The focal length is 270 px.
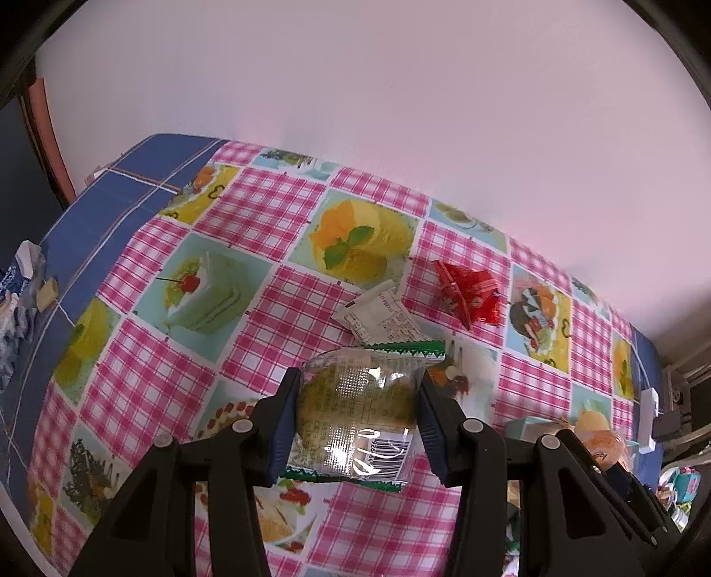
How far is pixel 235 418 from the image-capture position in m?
0.190

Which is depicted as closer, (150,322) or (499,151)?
(150,322)

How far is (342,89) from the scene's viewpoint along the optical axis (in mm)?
259

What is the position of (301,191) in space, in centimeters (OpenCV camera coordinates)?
(-6.4, -13.8, 31.0)

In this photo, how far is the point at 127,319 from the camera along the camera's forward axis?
0.671 feet

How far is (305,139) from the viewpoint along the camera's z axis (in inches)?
12.90

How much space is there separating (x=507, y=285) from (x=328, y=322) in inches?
8.54

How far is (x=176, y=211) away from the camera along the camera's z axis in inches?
10.95

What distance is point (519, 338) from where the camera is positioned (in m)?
0.267

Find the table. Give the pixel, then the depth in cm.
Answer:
(133, 195), 28.3 cm

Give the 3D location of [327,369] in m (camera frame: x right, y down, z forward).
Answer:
(-0.010, 0.025, 0.102)

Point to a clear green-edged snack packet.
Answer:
(355, 412)

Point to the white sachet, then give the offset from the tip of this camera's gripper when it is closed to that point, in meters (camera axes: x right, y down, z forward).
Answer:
(380,318), offset (0.023, -0.023, 0.102)

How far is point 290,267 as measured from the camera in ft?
0.869

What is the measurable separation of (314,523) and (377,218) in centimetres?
31.0

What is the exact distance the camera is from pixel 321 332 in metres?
0.238

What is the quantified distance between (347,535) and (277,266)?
0.254 meters

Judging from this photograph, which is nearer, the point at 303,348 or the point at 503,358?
the point at 303,348

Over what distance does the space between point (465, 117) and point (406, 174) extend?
4.42 inches

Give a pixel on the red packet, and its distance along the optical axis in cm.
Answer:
(468,292), 22.6 cm

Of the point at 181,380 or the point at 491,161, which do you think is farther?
the point at 491,161
